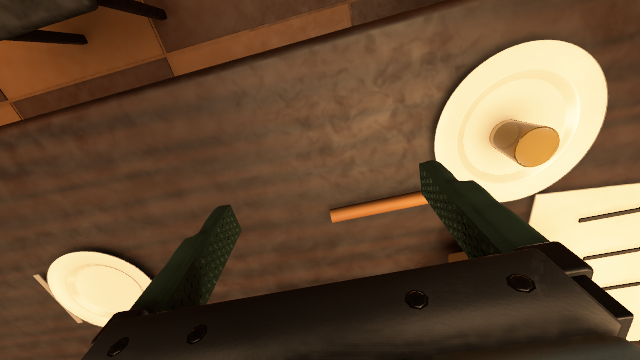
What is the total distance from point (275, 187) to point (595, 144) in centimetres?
55.4

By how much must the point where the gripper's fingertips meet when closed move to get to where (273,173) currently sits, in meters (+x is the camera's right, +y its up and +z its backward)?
(-0.086, 0.023, -0.310)

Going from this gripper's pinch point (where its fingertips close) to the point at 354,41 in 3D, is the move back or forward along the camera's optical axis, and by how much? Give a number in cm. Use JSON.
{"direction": "forward", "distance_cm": 22.1}

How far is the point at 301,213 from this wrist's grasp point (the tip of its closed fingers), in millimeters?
351

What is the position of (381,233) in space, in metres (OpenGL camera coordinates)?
(0.123, -0.107, -0.516)

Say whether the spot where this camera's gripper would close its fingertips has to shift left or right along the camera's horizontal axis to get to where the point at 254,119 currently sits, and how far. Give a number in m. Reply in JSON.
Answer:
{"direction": "left", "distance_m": 0.110}

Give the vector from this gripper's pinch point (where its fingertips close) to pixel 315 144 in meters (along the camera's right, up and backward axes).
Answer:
(-0.010, 0.071, -0.287)

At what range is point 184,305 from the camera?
100 millimetres

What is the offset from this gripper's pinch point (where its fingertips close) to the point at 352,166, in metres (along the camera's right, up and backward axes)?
(0.055, 0.035, -0.303)

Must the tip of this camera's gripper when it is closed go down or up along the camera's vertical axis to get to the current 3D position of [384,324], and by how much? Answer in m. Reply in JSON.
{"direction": "down", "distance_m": 0.018}

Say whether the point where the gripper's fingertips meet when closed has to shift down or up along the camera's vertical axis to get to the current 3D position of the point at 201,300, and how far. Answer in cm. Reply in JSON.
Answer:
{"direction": "down", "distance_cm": 4.0}

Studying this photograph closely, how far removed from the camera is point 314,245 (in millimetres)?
530

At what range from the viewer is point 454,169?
0.44 metres

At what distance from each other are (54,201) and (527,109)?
0.85m

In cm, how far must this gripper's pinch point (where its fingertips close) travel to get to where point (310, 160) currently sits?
30.3

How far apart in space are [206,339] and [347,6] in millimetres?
1190

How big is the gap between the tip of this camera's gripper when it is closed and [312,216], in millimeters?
353

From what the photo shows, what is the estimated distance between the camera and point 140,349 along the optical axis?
60 mm

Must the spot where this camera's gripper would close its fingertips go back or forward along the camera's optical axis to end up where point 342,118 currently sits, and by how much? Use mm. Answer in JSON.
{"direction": "forward", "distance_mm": 268}

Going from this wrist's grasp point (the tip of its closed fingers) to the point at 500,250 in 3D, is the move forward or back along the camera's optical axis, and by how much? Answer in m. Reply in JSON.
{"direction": "back", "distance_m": 0.076}
